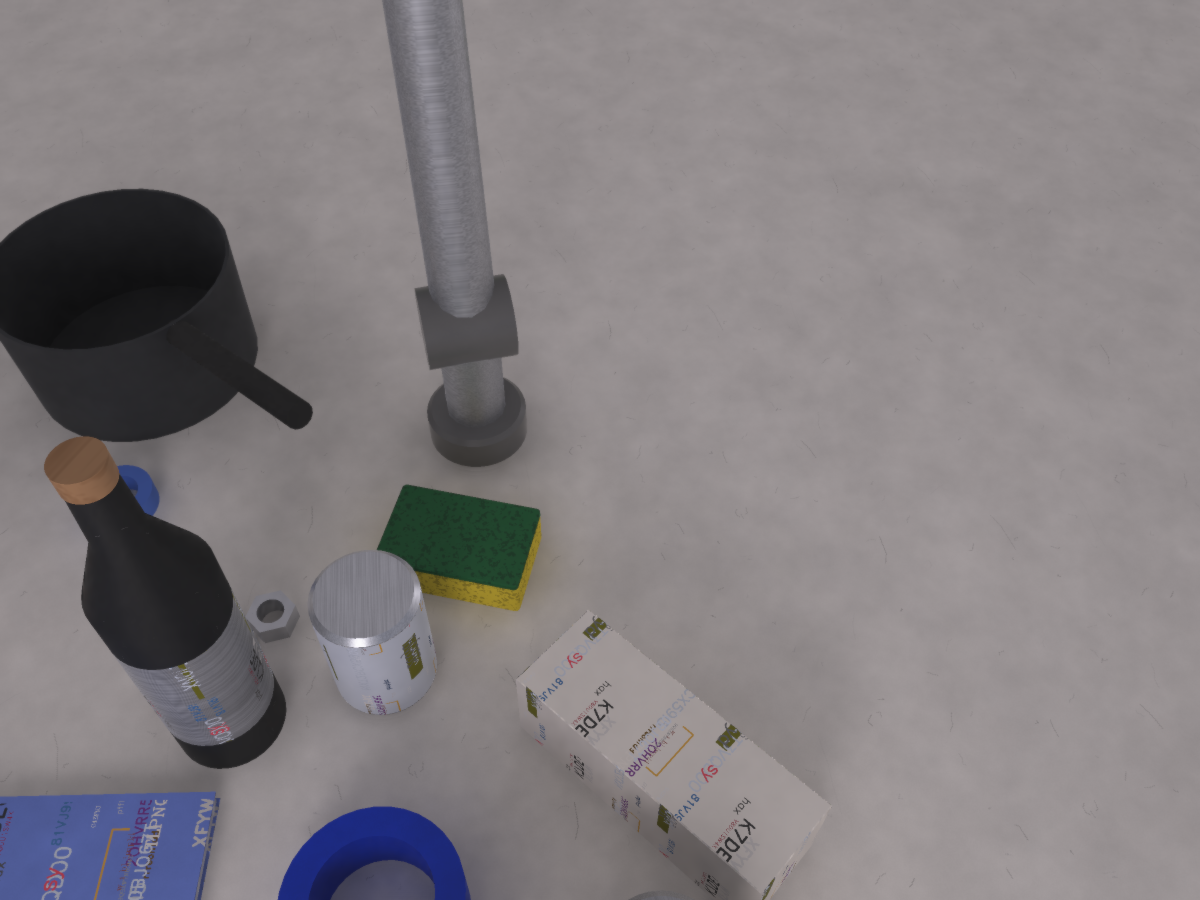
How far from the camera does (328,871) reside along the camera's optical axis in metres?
0.665

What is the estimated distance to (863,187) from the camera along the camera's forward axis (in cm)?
114.6

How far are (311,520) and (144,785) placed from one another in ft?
0.768

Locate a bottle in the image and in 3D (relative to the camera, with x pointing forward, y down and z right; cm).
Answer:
(168, 615), at (59.3, 9.2, -24.0)

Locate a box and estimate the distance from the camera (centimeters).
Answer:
(668,763), 66.7 centimeters

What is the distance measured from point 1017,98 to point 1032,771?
0.837 m

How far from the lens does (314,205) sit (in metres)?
1.115

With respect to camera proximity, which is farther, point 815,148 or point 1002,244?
point 815,148

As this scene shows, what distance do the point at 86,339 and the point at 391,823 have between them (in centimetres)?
57.5

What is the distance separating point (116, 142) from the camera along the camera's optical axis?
117.7cm

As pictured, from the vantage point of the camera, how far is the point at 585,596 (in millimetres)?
828

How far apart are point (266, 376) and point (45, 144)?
602mm

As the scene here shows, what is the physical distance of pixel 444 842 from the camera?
26.10 inches

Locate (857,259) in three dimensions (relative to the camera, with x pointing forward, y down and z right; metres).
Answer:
(1.075, -0.192, 0.260)

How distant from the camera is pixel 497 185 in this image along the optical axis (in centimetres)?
114.0

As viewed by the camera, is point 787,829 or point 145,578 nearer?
point 145,578

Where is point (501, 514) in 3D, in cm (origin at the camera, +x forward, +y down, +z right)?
(82.9, 5.0, -7.7)

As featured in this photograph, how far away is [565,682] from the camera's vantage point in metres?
0.700

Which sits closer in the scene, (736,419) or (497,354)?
(497,354)
